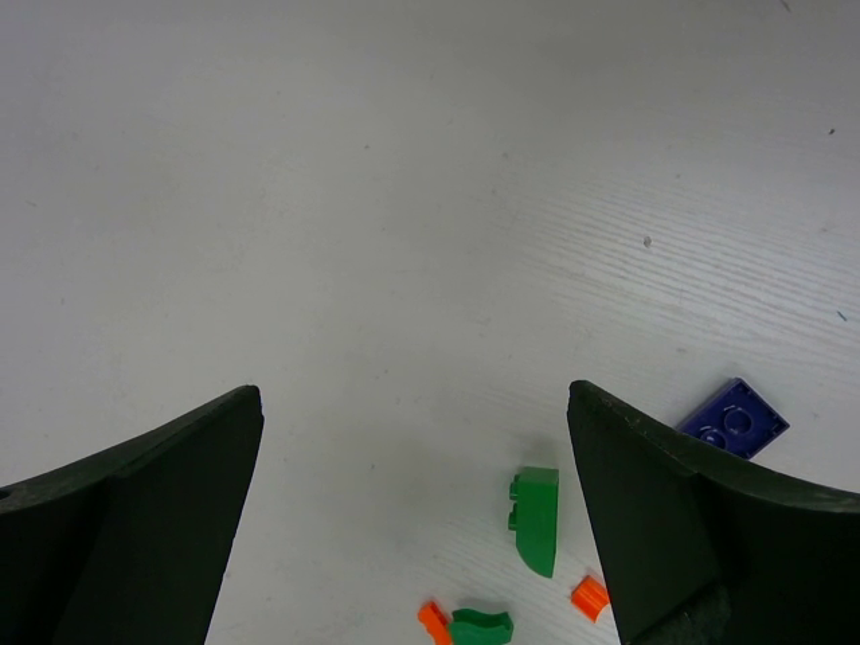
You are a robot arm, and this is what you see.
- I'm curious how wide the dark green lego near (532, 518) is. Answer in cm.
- ~2.5 cm.
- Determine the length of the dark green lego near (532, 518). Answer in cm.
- ~5.0 cm.
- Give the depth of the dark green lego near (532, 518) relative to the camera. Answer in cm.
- ~26.9 cm.
